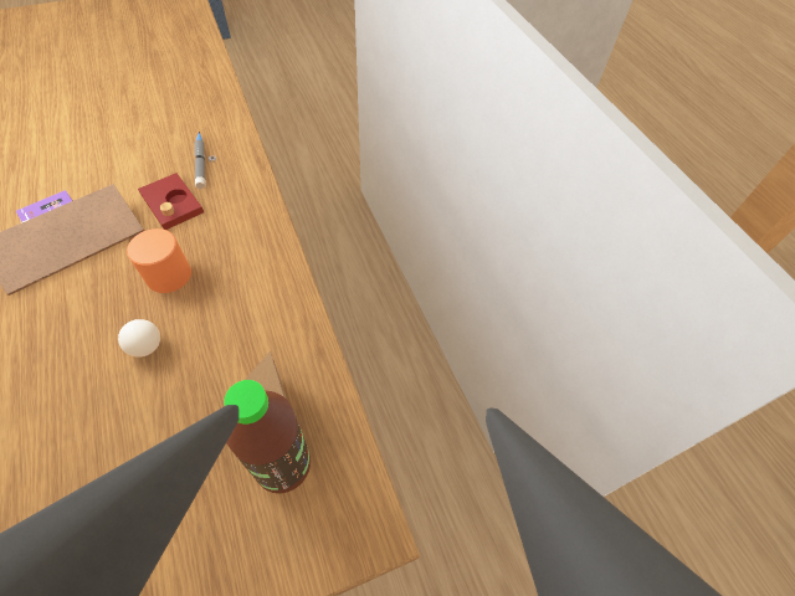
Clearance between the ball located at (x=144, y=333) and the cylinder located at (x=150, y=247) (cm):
5.5 centimeters
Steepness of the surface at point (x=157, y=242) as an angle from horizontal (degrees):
0°
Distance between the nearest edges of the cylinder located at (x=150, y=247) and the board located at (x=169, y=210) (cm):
5.3 centimeters
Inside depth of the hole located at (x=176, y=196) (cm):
1.1 centimeters
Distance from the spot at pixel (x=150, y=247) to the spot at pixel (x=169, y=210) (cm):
10.7 centimeters
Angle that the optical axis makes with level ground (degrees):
56°
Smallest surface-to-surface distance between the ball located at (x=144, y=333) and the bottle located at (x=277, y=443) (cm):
17.1 centimeters
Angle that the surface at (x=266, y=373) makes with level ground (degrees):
49°
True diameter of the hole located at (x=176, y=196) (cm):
2.9 centimeters
